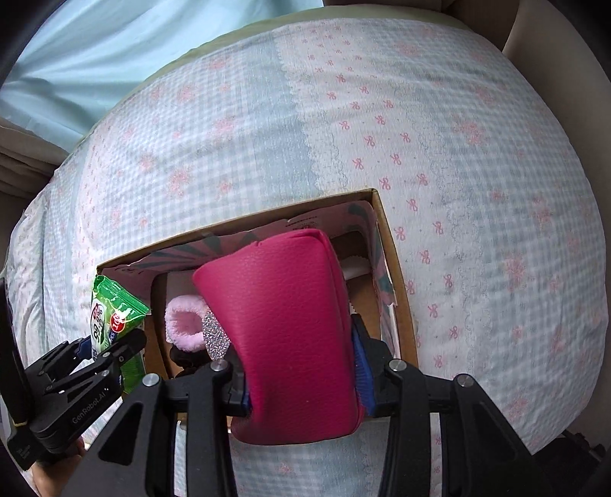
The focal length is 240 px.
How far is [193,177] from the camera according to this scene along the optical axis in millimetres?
299

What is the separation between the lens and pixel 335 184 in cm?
26.3

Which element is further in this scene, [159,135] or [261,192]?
[159,135]

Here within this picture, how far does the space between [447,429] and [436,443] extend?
265 millimetres

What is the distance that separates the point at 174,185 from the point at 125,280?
16.1cm

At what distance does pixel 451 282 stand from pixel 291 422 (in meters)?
0.233

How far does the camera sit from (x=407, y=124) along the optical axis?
0.821ft

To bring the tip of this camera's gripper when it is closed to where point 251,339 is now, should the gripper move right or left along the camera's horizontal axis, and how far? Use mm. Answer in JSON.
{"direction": "left", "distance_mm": 22}

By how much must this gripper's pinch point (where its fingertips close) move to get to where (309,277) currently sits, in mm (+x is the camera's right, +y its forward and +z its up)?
(0, -38, 30)

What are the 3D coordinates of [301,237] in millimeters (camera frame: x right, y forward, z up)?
(-2, 96, 10)

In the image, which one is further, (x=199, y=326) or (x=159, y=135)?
(x=159, y=135)

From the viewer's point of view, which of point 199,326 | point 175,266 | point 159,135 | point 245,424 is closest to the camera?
point 245,424

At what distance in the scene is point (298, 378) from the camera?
8.0cm

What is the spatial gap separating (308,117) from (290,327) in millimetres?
291

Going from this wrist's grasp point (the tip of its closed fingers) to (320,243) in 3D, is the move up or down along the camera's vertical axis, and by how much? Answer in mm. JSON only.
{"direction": "up", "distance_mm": 44}

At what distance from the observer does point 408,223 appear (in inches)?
9.64

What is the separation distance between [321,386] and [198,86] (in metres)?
0.502

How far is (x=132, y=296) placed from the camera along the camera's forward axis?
157 mm

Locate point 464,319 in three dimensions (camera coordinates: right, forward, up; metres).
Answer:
(0.182, 0.221, -0.066)

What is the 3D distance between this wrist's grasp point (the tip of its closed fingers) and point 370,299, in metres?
0.131

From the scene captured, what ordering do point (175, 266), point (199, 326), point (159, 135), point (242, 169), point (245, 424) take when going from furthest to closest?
point (159, 135) → point (242, 169) → point (175, 266) → point (199, 326) → point (245, 424)

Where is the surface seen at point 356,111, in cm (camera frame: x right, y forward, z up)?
(6.7, 26.3, 20.2)

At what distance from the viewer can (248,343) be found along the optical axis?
0.081 m

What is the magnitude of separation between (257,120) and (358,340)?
0.320m

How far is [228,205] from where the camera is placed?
0.284 metres

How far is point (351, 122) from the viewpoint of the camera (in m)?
0.264

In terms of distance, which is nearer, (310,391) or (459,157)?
(310,391)
